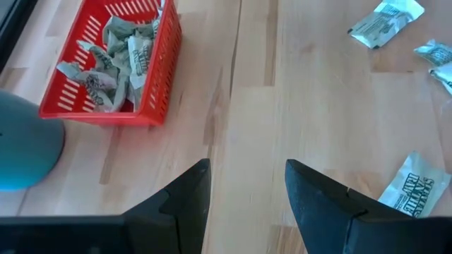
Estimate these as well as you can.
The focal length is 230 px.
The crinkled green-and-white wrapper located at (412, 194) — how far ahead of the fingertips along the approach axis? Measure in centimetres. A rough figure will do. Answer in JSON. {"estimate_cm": 4}
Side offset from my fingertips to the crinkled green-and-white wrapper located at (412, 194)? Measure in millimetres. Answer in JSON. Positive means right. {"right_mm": 124}
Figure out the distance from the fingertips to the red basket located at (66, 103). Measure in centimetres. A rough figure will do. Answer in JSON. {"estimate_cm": 22}
